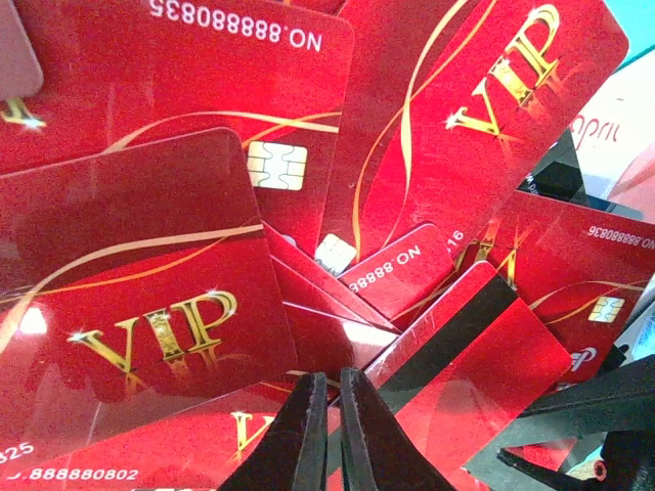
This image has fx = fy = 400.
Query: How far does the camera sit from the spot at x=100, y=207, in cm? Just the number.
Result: 6.4
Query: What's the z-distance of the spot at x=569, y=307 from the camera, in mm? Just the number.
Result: 117
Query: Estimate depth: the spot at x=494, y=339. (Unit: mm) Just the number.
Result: 106
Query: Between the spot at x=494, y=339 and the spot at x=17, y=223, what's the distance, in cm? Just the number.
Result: 10.6
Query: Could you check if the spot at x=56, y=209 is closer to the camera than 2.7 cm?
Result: No
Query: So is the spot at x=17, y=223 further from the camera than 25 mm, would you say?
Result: Yes
